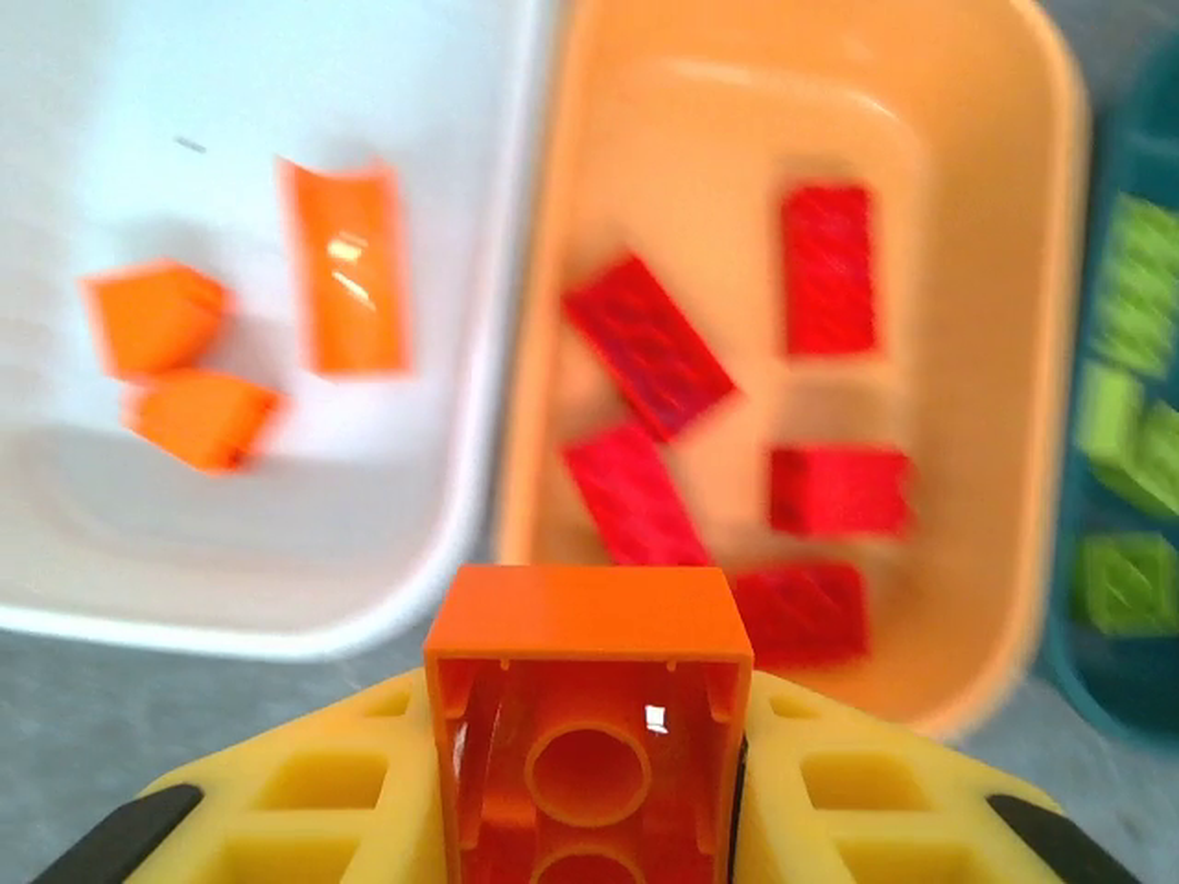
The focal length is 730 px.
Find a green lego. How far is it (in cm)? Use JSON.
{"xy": [1128, 584], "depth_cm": 27.0}
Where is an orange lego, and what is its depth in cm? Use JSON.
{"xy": [592, 691], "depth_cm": 7.2}
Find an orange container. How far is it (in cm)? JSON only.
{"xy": [697, 105], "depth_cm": 27.3}
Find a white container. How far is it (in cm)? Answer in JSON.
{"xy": [150, 111], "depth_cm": 25.2}
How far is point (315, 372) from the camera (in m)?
0.247
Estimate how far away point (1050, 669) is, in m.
0.221
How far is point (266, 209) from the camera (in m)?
0.256
